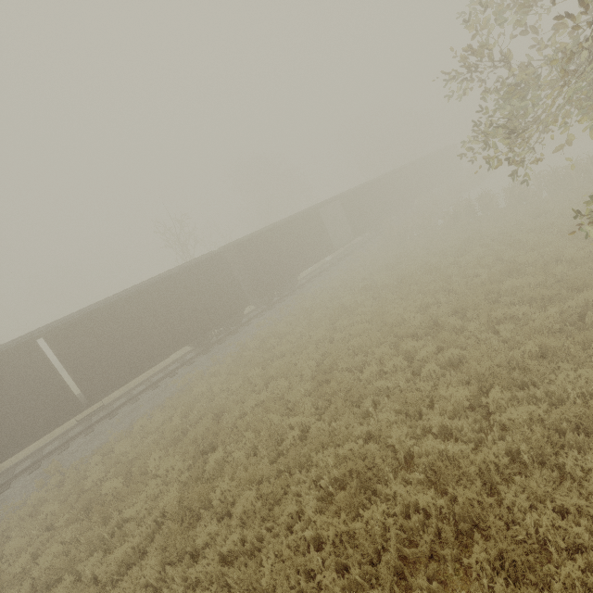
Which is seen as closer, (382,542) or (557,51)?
(382,542)

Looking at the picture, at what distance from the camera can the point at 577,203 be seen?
1449 cm

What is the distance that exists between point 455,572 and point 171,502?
5.97 m

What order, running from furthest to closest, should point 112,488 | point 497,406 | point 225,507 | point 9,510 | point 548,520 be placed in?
1. point 9,510
2. point 112,488
3. point 225,507
4. point 497,406
5. point 548,520

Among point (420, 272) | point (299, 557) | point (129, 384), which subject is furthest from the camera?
point (129, 384)

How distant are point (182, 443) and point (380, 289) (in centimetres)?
1109

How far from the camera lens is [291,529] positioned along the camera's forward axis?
5.88 m

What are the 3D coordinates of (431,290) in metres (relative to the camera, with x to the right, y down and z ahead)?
(5.61, -0.25, 12.34)

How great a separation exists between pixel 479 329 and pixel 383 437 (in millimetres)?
4395

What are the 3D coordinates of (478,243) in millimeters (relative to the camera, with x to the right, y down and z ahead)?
(9542, -2792, 15539)

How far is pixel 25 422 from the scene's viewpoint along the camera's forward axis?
11.5 metres

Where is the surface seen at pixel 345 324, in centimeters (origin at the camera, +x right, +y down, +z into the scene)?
(216, 126, 1320)

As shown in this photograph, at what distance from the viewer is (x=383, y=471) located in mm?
5871

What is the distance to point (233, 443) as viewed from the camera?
8.64m

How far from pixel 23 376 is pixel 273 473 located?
36.7ft

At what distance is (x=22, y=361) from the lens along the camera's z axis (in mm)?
11617

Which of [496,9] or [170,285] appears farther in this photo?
[170,285]

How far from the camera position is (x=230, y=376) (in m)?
12.9

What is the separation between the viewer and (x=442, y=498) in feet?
16.0

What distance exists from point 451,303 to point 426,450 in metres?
6.61

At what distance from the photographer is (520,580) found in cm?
366
